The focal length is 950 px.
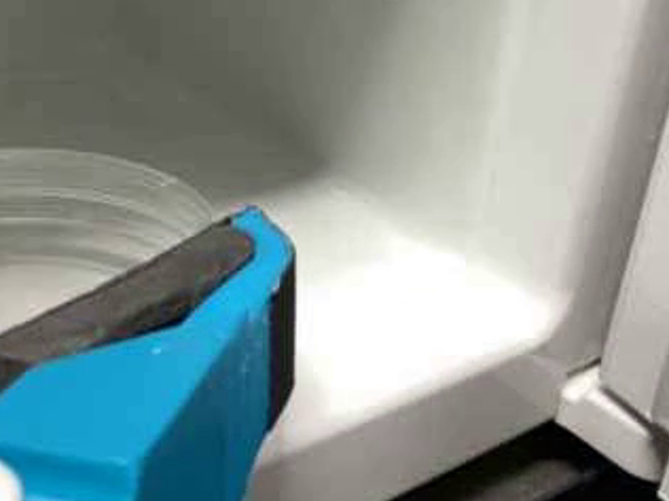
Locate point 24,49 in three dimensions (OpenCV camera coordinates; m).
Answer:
(-0.137, -0.088, 0.406)

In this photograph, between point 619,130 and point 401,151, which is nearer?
point 619,130

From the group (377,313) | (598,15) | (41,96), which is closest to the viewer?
(598,15)

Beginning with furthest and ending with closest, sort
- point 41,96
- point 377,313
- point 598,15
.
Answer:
point 41,96 → point 377,313 → point 598,15

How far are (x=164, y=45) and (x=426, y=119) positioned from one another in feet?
0.51

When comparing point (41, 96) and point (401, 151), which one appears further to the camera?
point (41, 96)

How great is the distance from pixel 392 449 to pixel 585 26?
0.11 metres

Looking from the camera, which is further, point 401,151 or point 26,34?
point 26,34

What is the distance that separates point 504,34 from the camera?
0.805 feet

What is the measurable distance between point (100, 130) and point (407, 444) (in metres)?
0.17

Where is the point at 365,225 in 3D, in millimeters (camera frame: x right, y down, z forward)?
(10, -8, 300)

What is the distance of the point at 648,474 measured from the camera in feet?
0.86

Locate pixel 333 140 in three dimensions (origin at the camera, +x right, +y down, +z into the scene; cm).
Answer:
(0.0, -3.6, 31.5)

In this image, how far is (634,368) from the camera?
0.26 meters

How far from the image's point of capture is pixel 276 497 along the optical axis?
0.21 meters

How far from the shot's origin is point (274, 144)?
13.43 inches

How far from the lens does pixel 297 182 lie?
1.054ft

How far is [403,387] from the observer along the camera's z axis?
0.760 ft

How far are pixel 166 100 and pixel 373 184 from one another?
0.11 meters

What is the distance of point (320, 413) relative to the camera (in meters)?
0.22

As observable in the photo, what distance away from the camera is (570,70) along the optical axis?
232 millimetres

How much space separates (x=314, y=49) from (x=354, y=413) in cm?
13.7

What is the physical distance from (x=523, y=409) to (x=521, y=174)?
6.3 centimetres
